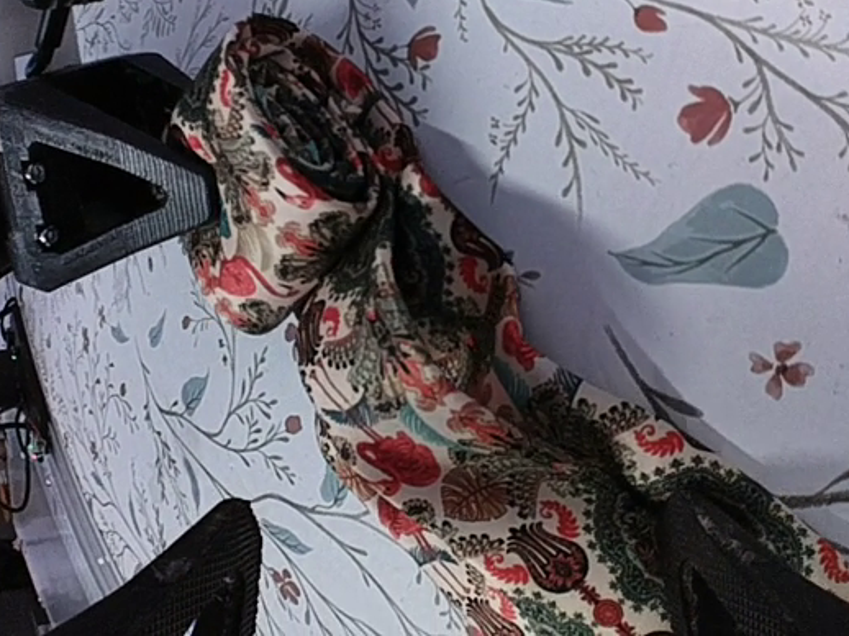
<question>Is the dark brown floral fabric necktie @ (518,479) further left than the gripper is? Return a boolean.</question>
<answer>false</answer>
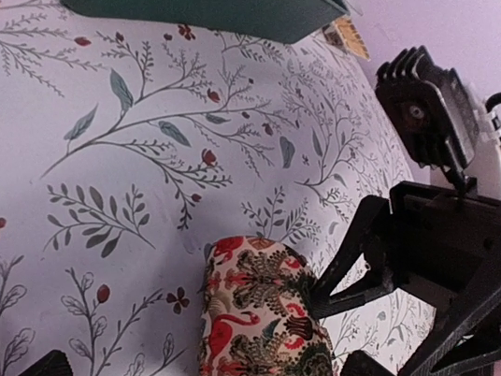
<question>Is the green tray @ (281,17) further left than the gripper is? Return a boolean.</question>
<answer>false</answer>
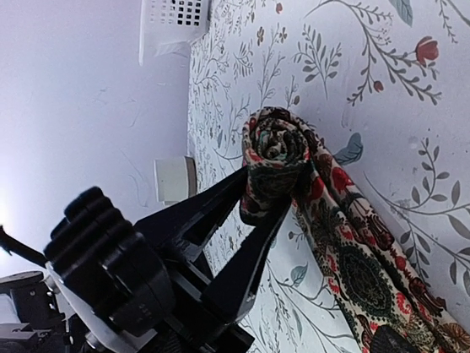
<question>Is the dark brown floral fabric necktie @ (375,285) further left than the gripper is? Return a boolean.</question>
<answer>false</answer>
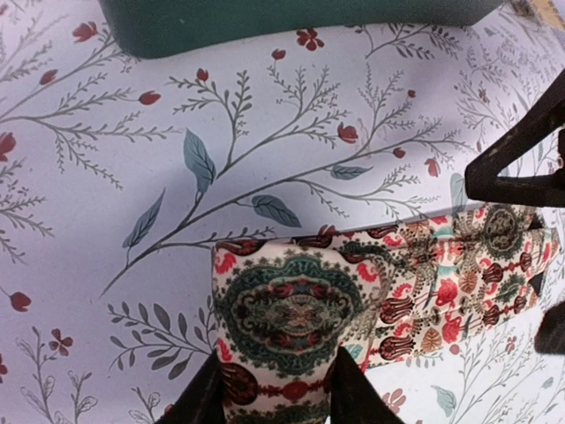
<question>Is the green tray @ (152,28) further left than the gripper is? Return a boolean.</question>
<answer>true</answer>
